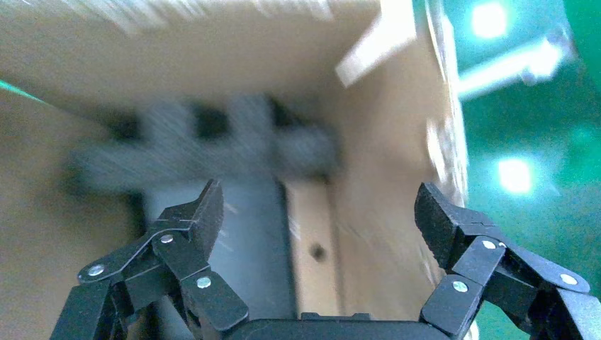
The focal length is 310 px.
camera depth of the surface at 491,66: 0.447 m.
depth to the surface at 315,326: 0.071 m.
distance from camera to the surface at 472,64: 0.443 m.
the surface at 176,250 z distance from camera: 0.096 m.
